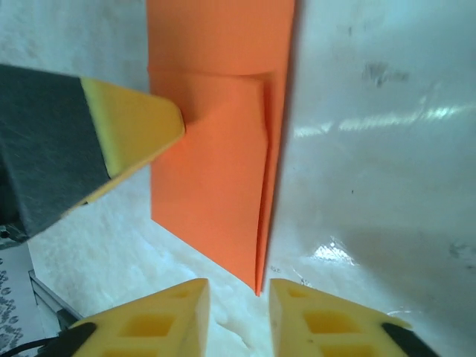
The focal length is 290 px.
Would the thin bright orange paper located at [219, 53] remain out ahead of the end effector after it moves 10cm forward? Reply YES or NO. NO
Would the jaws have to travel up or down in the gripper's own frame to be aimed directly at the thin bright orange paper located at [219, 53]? up
